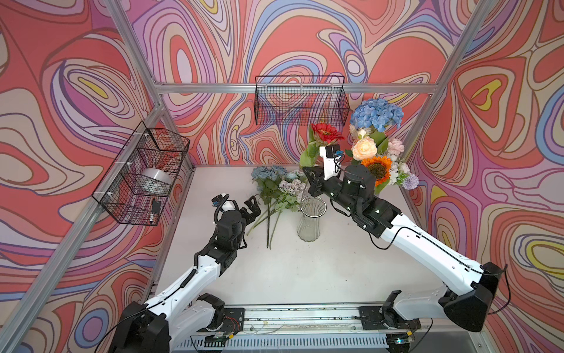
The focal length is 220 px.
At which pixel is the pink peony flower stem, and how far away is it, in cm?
(396, 147), 85.8 cm
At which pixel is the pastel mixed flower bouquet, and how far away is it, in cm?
(400, 174), 79.1 cm
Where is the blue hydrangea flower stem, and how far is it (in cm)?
(377, 113), 75.4 cm
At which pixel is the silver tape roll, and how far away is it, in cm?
(156, 181), 70.9 cm
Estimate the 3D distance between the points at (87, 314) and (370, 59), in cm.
128.2
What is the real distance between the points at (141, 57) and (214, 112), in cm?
32.8
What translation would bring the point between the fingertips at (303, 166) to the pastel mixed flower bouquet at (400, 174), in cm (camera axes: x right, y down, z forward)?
36.6, 1.9, 11.9
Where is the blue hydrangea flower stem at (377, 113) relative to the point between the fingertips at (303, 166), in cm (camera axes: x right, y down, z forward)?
26.7, -19.5, 8.3
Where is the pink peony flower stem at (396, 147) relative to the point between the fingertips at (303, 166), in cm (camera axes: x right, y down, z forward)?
38.5, -9.5, 18.7
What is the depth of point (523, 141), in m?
0.606
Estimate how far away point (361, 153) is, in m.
0.726
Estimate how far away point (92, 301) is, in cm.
61.8
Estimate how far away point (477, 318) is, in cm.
40.8
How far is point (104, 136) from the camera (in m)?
0.675
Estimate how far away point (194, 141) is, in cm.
115.7
